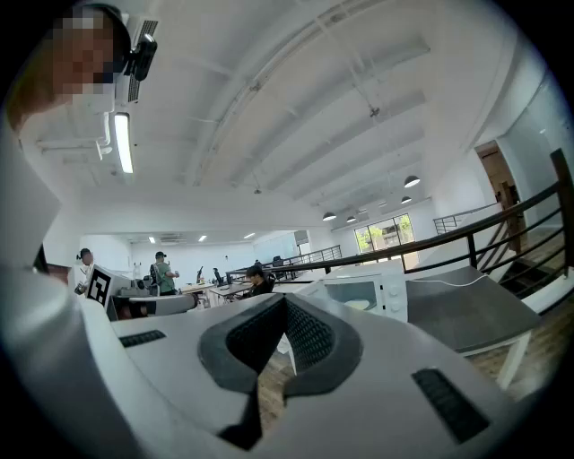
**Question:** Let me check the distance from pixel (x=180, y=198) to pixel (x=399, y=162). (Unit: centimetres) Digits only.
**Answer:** 775.0

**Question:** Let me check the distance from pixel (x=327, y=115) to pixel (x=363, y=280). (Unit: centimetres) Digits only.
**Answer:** 342.5

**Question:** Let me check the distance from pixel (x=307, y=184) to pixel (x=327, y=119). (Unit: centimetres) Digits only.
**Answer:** 293.6

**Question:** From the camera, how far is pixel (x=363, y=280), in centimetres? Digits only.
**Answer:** 60.4

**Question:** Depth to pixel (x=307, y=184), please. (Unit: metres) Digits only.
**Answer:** 5.450

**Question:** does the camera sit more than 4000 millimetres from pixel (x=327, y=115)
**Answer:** no

